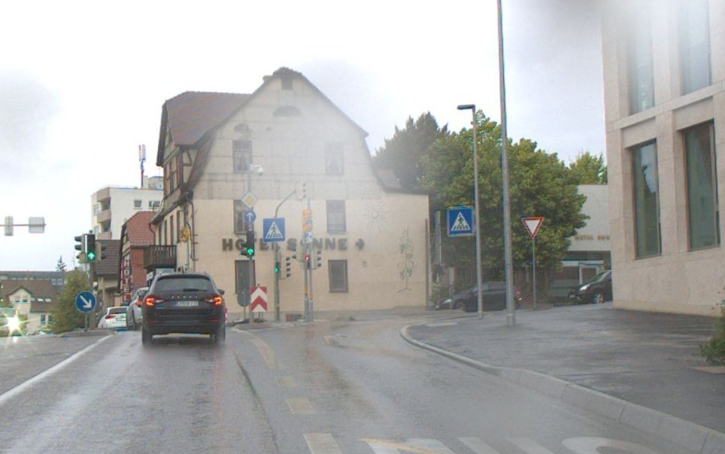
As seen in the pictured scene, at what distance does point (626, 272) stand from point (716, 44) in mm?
7256

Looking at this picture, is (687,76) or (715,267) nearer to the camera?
(715,267)

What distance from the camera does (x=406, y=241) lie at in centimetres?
6605

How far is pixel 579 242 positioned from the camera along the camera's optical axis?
7597 cm

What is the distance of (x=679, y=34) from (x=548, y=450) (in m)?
26.4

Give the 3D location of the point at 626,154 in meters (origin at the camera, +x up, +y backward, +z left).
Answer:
(2.03, -36.68, -7.79)

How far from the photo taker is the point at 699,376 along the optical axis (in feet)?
45.9

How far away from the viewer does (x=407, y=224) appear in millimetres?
66204

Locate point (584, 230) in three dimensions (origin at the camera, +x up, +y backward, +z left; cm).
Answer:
(-20, -7616, -1364)

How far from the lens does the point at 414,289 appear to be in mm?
65873

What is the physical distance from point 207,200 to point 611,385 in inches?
2003

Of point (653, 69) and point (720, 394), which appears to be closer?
point (720, 394)

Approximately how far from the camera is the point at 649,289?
35176mm

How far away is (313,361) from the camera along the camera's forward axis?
3871cm

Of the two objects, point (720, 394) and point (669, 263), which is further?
point (669, 263)

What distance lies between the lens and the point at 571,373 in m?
15.0

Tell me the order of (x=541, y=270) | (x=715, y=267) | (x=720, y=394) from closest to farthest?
1. (x=720, y=394)
2. (x=715, y=267)
3. (x=541, y=270)

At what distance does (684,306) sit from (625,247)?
3.41 meters

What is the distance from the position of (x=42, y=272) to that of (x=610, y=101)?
693 inches

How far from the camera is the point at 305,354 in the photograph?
129ft

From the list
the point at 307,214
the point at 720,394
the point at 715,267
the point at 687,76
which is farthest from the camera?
the point at 307,214

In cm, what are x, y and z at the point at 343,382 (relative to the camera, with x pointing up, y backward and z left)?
(-464, -3801, 61)

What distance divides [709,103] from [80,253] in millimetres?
19448
